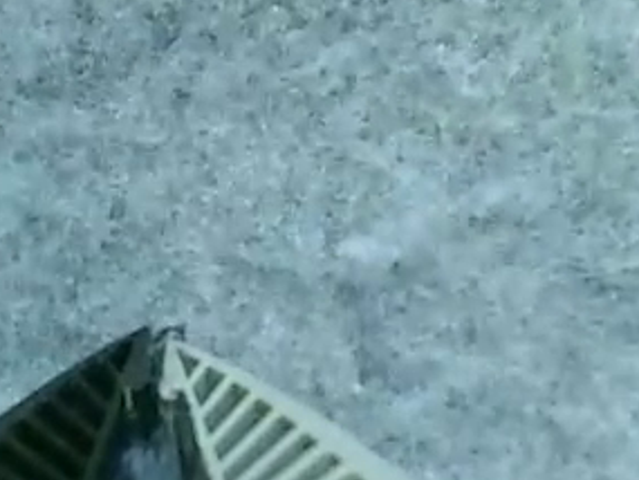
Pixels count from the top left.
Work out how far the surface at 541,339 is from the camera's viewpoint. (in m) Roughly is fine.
0.13 m
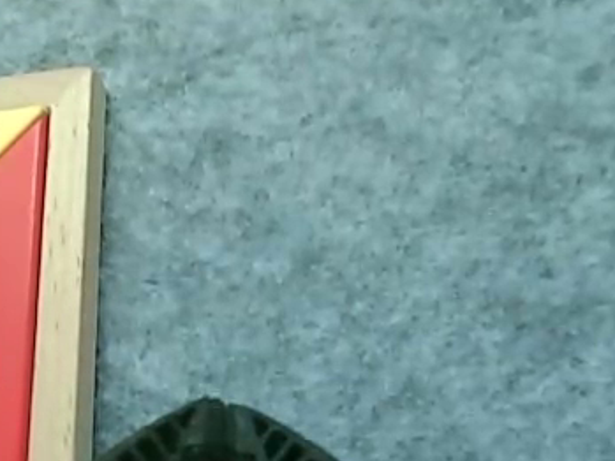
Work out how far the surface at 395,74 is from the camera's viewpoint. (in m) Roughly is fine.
0.18 m
